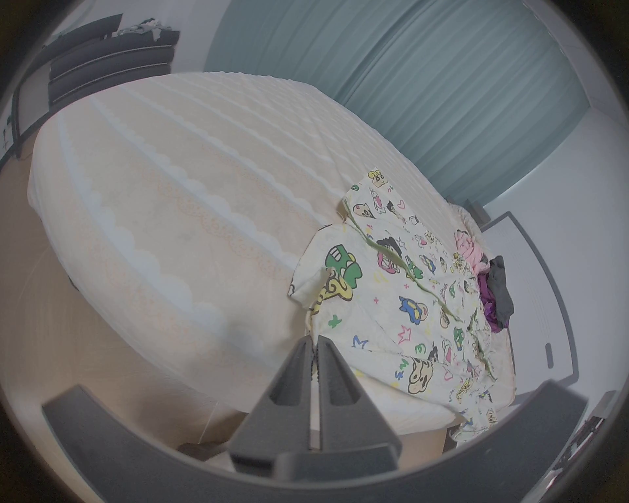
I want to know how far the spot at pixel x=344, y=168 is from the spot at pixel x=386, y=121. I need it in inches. 52.3 in
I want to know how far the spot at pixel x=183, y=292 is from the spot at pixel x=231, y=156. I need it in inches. 6.6 in
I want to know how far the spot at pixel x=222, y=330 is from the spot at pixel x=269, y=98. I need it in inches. 21.6 in
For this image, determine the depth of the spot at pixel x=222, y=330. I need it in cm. 9.8 cm
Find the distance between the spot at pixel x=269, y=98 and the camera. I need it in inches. 14.3 in
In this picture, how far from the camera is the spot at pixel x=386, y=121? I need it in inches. 44.3 in
